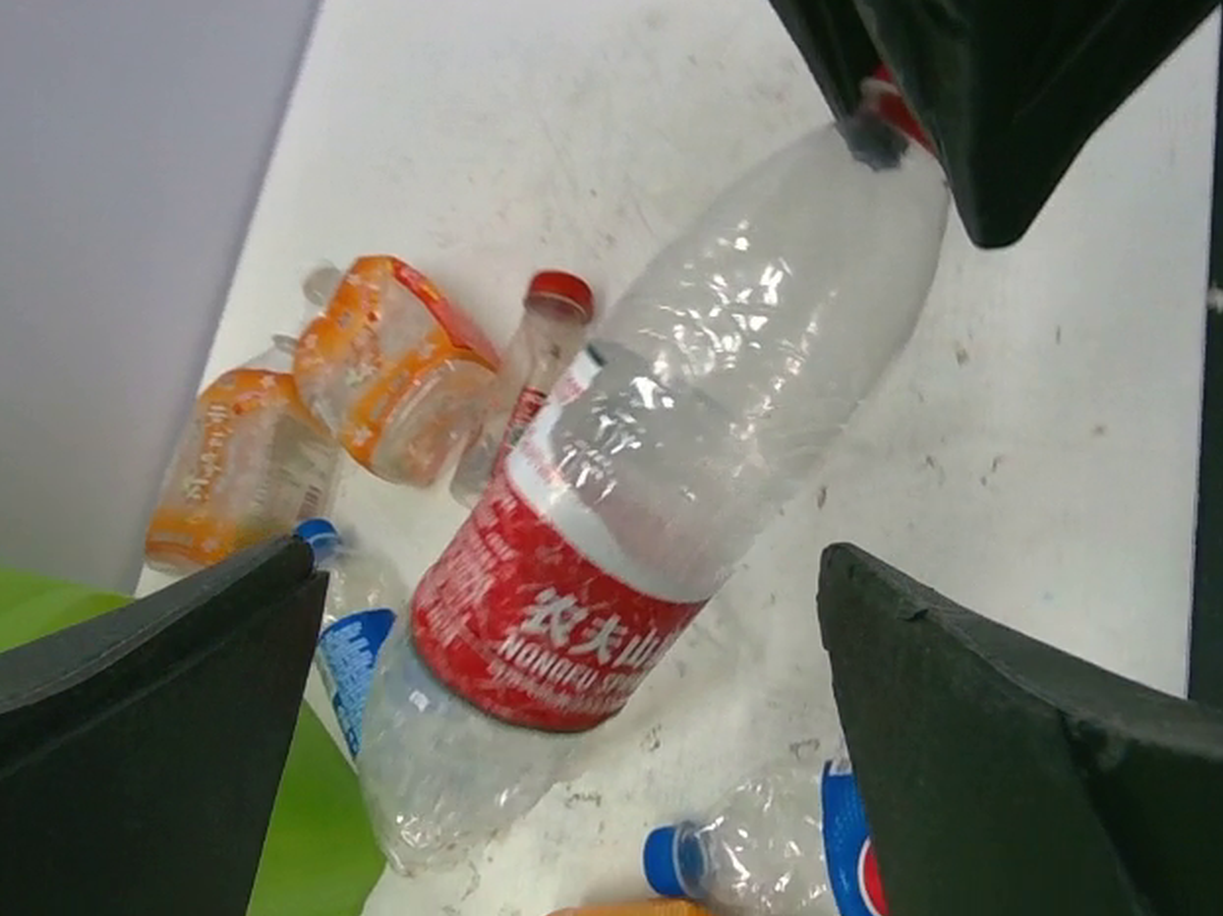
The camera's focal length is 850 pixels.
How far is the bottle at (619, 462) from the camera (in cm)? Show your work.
Real size ≈ 5.7 cm
Edge pixels: (546, 403), (739, 559)
Size in the image = √((739 - 546)² + (559 - 403)²) = 248 px
Depth = focal length × real size / size in the image = 850 × 5.7 / 248 = 19.5 cm
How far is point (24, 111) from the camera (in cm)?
59.9
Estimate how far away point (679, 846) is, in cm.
39.2
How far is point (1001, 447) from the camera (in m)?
0.393
